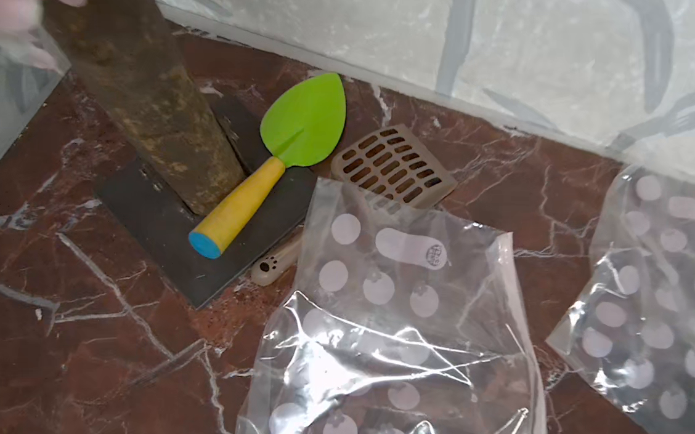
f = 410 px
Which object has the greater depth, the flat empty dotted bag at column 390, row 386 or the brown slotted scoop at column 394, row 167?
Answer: the brown slotted scoop
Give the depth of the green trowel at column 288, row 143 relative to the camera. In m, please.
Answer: 0.406 meters
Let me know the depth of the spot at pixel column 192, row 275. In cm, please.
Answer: 36.6 centimeters
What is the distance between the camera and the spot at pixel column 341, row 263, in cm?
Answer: 34.4 centimeters
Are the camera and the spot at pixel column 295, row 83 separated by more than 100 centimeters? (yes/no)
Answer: no
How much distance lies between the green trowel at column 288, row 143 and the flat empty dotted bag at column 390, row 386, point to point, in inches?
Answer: 8.8 inches
